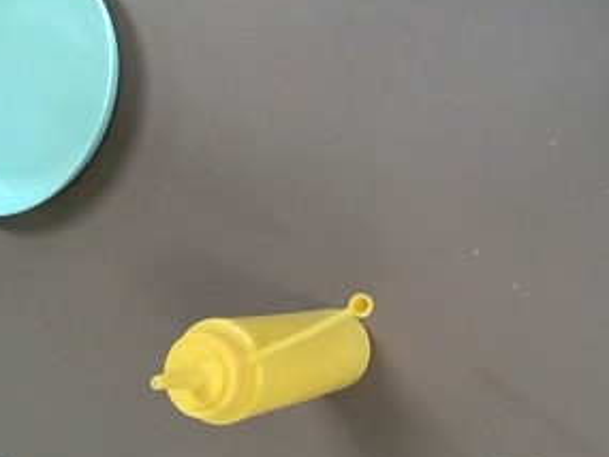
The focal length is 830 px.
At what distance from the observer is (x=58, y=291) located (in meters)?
0.595

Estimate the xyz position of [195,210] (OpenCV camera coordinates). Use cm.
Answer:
(-7.2, -1.3, 54.8)

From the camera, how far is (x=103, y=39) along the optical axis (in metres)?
0.574

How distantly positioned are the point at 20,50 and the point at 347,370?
13.86 inches

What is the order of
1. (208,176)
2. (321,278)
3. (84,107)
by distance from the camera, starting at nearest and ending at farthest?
1. (321,278)
2. (208,176)
3. (84,107)

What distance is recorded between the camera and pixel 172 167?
557 millimetres

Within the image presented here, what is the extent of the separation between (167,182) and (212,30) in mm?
106

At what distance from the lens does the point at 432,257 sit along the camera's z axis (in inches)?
18.74

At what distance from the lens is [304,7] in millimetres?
521

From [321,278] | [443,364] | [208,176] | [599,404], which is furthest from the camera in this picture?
[208,176]

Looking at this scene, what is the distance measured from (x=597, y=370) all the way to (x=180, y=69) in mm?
324

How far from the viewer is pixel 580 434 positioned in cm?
43.6

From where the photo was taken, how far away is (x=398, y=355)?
48.2 centimetres

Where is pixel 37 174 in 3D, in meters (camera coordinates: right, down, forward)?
(-0.193, -0.040, 0.598)

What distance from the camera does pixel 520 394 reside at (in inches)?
17.74

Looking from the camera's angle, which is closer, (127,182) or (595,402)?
(595,402)

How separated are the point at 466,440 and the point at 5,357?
13.59 inches

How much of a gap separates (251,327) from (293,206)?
6.05 inches

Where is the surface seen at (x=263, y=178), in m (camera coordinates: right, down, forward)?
(-0.026, -0.033, 0.527)

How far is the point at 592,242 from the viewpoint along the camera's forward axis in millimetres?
439

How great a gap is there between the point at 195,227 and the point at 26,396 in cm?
18.5

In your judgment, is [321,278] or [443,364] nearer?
[443,364]

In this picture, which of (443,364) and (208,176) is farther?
(208,176)
